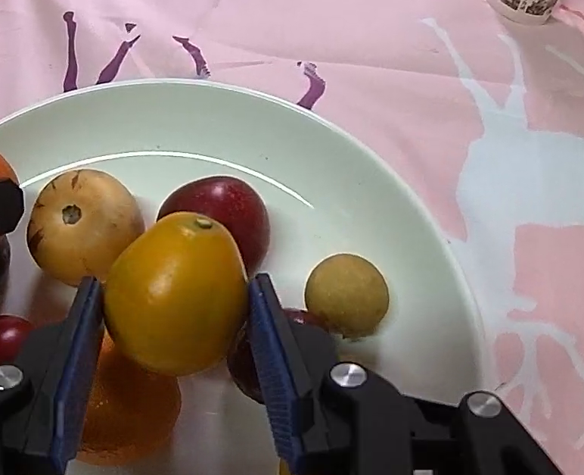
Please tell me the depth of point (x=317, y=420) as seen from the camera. 7.7 cm
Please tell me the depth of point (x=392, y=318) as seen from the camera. 16.2 cm
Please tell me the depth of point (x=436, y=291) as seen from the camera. 15.4 cm
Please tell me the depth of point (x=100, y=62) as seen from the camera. 23.8 cm
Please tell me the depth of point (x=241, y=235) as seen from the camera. 15.5 cm
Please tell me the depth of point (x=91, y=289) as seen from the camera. 10.8 cm
